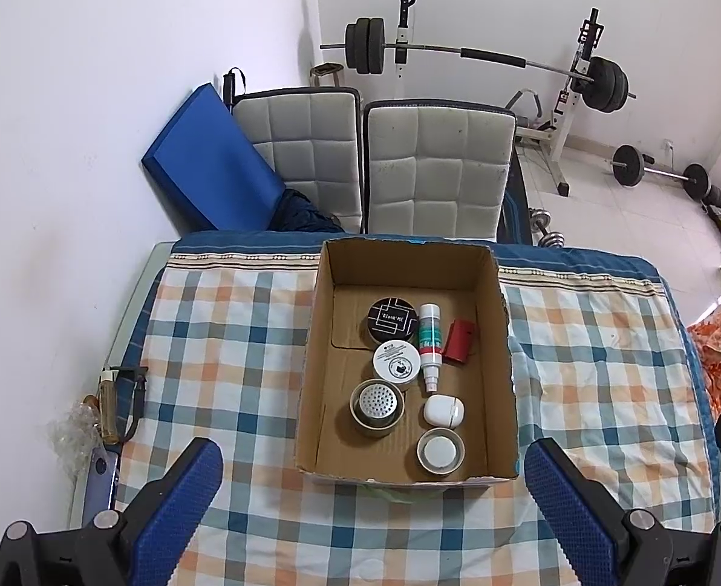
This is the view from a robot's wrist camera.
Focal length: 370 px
the spot at pixel 323,421 compared to the spot at pixel 568,81, nearer: spot at pixel 323,421
the spot at pixel 629,388 compared to the spot at pixel 283,191, nearer: spot at pixel 629,388
the spot at pixel 324,338 compared to the spot at pixel 362,12, nearer: spot at pixel 324,338
the spot at pixel 414,13 distance from lens (inches): 63.8
Euclidean the spot at pixel 414,13–the spot at pixel 362,12 (inches): 12.6
true distance the spot at pixel 324,338 to the spot at pixel 568,81 (inches): 84.6
